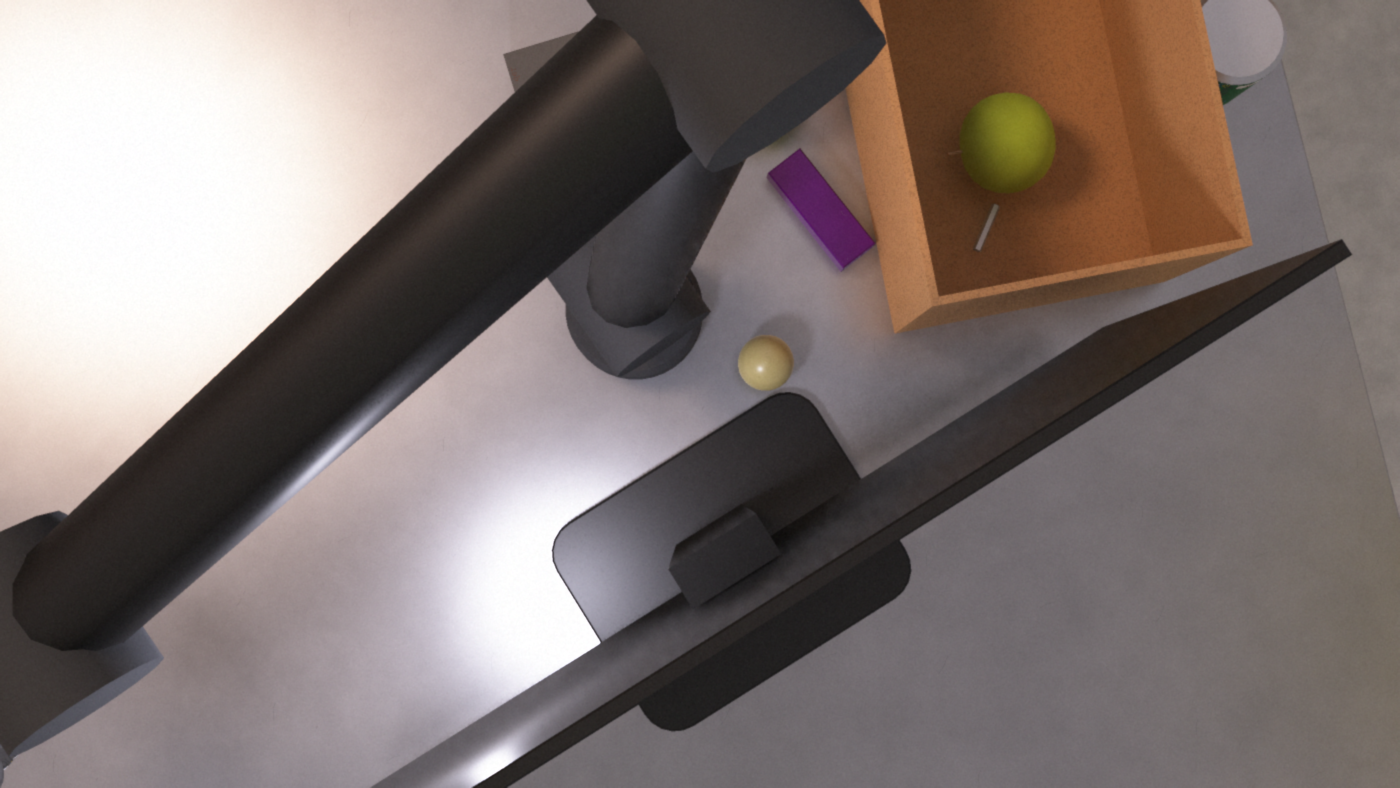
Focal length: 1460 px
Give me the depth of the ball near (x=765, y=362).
1017 mm
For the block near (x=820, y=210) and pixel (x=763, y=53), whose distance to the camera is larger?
The block near (x=820, y=210)
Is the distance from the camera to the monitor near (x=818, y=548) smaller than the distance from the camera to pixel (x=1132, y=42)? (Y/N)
Y
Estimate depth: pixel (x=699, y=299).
936 mm
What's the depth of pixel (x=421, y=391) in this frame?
1055 mm
